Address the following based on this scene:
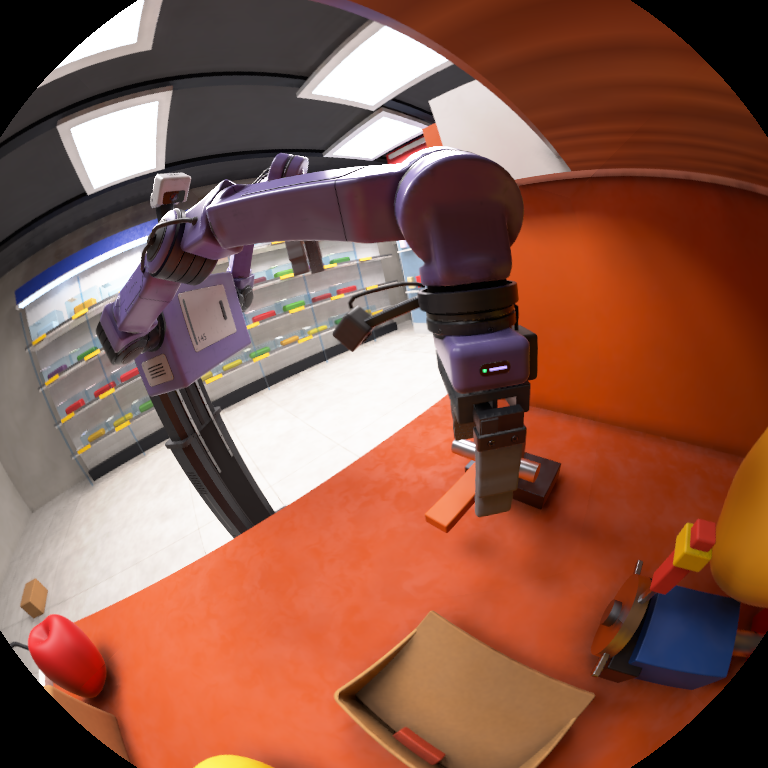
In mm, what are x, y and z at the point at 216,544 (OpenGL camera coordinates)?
(-982, -941, -1211)

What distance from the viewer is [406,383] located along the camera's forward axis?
2.74 metres

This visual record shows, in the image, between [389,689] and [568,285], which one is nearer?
[389,689]

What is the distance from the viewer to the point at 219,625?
22.3 centimetres

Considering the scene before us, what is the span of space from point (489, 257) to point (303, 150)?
13.374ft

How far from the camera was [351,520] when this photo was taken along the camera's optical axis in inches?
15.58

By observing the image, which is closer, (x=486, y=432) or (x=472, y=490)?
(x=486, y=432)

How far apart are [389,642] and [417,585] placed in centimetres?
8.3

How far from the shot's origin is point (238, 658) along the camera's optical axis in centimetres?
18.1

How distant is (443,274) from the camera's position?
0.478ft

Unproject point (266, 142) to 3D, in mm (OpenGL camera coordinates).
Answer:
(-1389, 2855, -2146)

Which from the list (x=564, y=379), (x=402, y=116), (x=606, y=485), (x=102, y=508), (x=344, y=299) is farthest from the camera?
(x=344, y=299)

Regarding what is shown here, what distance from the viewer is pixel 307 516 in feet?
1.37

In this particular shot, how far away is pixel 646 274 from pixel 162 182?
1.01m

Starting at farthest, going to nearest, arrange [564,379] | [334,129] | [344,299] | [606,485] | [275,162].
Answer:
1. [344,299]
2. [334,129]
3. [564,379]
4. [275,162]
5. [606,485]

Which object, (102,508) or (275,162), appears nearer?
(275,162)

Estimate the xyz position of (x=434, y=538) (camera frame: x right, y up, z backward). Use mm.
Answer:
(70, -214, -336)

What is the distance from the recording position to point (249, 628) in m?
0.23

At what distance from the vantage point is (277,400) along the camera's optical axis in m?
3.06

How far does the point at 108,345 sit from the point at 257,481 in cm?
165.0

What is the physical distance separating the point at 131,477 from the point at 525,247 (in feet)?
11.83

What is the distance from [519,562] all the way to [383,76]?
3.02m

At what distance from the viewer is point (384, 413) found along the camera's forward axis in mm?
2284
